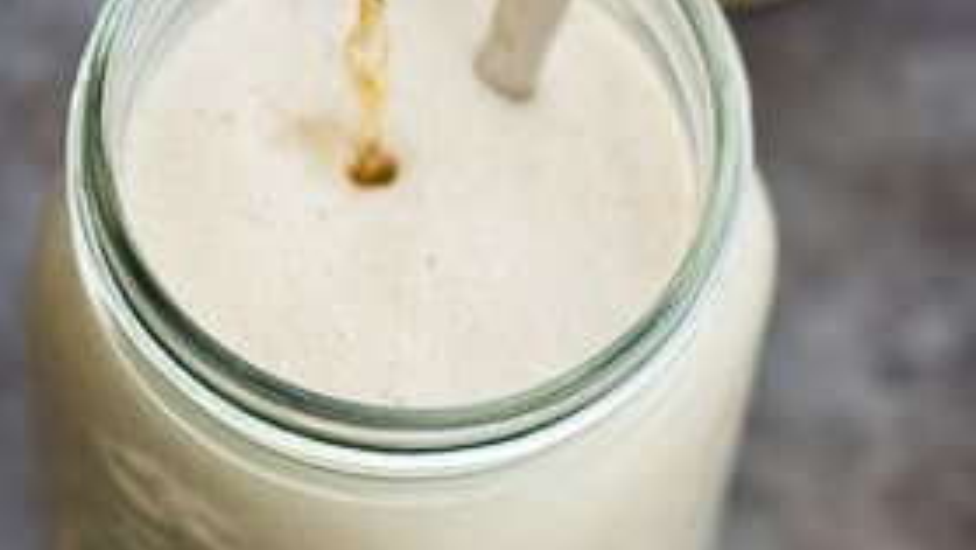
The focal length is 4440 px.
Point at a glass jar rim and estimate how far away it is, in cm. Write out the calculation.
Pixel: (418, 429)
Edges: (131, 338), (732, 36)
Size in the image = sqrt((732 - 131)^2 + (338 - 36)^2) = 673 px
True size ≈ 8.4 cm
Distance = focal length * true size / size in the image = 4440 * 8.4 / 673 = 55.4 cm
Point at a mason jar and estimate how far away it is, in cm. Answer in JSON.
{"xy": [393, 523], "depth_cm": 57.1}
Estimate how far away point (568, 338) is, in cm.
56.8
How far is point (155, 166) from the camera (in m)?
0.58
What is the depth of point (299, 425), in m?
0.55
